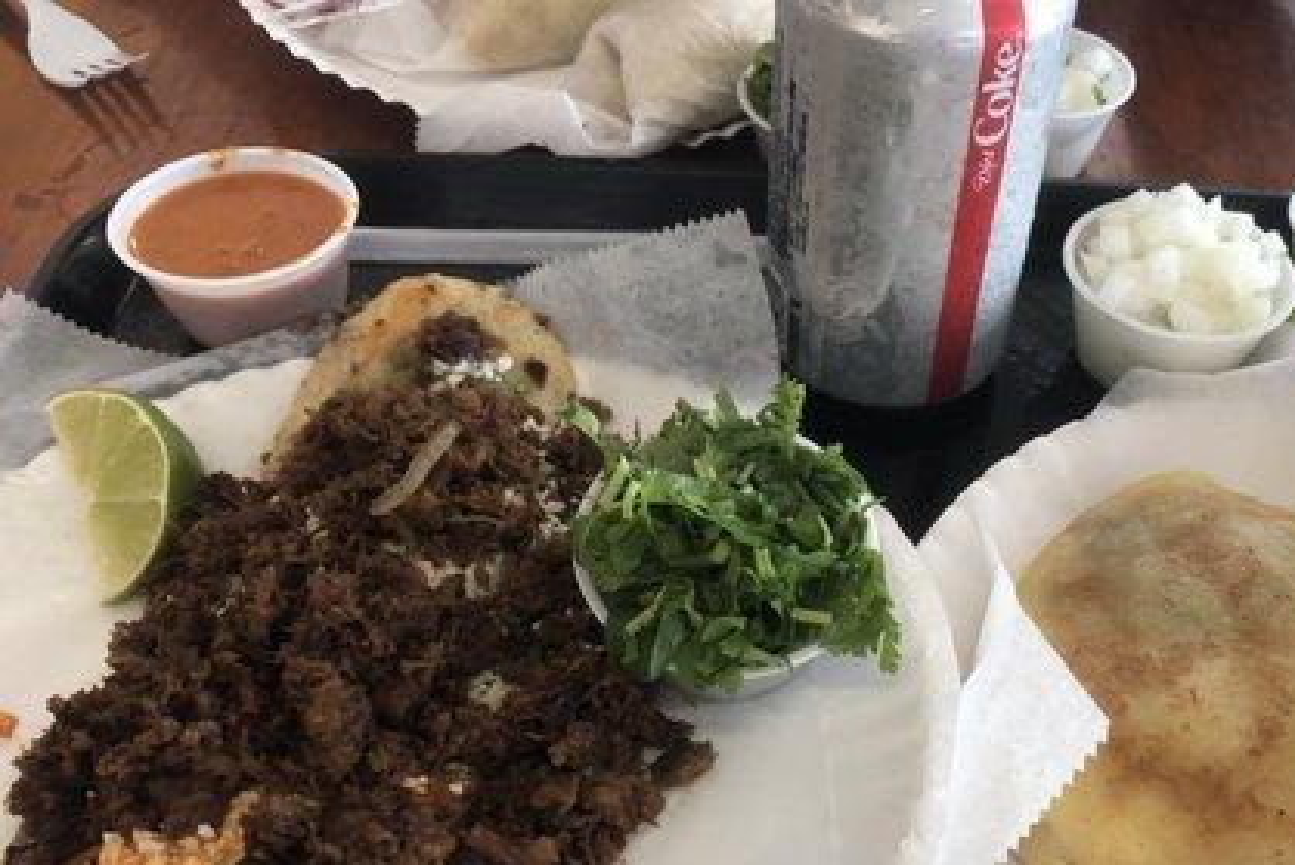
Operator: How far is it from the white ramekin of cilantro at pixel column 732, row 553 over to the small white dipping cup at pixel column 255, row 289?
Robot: approx. 16.2 cm
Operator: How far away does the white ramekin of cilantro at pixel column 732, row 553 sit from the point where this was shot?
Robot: approx. 39.3 cm
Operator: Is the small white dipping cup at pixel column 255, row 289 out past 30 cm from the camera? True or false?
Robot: true
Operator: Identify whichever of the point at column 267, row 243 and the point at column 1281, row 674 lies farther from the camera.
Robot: the point at column 267, row 243
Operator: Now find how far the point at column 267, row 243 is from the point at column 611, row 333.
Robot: approx. 9.3 cm
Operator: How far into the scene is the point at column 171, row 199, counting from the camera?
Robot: approx. 48.5 cm
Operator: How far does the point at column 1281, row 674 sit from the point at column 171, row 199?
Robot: approx. 30.6 cm
